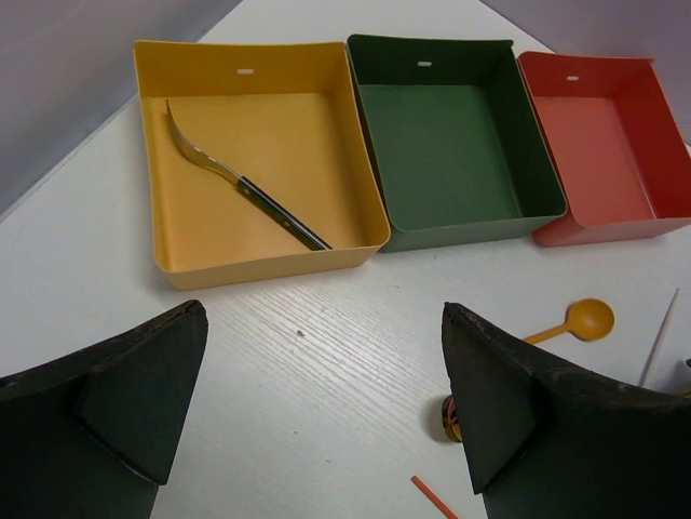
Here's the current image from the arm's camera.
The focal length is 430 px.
<question>The surface at <225, 360> is how far from the surface at <279, 414>? Round it.</question>
<answer>~6 cm</answer>
<question>How far apart, point to point, are the surface at <559, 58> and the surface at <416, 355>? Round it.</question>
<answer>About 36 cm apart.</answer>
<question>camera to the surface at <559, 58> distance pls
Round it.</question>
<answer>Close to 46 cm.</answer>
<question>does the camera sit more than 70 cm from the surface at <416, 355>
Write 1 for yes and 0 for no.</question>
<answer>0</answer>
<question>Which sits further from the lens, the surface at <173, 35> or the surface at <225, 360>?</question>
<answer>The surface at <173, 35> is further away.</answer>
<question>Can you tell me whether the surface at <192, 138> or the surface at <279, 414> is closer to the camera?</question>
<answer>Looks like the surface at <279, 414>.</answer>
